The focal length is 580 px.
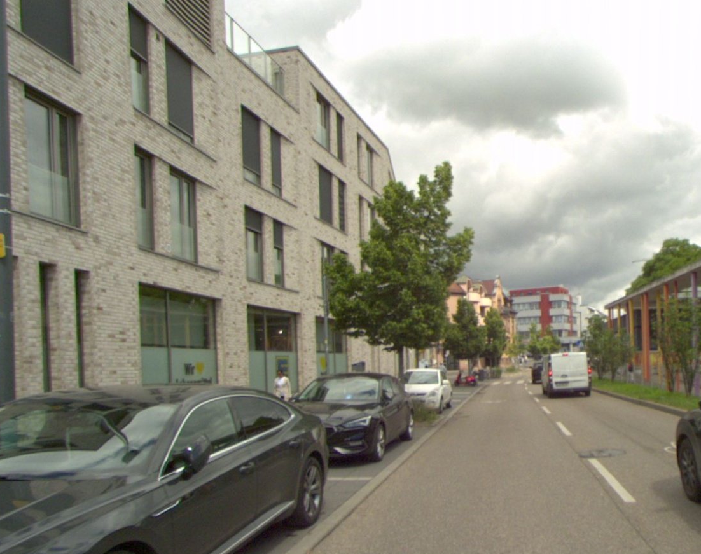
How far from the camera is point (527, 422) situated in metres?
13.4

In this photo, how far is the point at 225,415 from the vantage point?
486cm

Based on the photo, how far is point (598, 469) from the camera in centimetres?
719

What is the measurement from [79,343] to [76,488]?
32.5 ft

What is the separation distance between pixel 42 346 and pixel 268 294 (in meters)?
9.57

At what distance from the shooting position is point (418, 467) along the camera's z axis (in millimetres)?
9264

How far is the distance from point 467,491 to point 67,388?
9323mm

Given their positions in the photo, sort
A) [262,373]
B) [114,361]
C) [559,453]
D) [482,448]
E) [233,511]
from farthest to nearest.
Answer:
[262,373] → [114,361] → [482,448] → [559,453] → [233,511]

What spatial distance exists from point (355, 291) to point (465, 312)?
26590 millimetres

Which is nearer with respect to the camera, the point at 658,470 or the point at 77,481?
the point at 77,481

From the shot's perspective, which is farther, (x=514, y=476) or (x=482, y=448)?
(x=482, y=448)

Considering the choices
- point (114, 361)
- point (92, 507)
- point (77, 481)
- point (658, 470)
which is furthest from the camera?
point (114, 361)

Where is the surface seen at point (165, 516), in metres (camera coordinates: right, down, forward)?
(-1.03, 1.40, 3.57)

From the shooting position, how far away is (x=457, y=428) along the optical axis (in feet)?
48.6

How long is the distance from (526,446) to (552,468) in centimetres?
229

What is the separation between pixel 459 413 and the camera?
762 inches

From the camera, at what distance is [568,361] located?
2223 cm

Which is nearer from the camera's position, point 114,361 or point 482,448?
point 482,448

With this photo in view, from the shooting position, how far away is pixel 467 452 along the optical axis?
1049 centimetres

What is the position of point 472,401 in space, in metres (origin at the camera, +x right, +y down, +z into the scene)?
(5.48, 5.52, 25.35)

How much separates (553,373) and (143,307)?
14605 millimetres

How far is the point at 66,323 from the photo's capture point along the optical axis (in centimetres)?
1363

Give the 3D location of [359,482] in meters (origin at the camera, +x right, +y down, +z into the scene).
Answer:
(0.14, 2.96, 8.31)
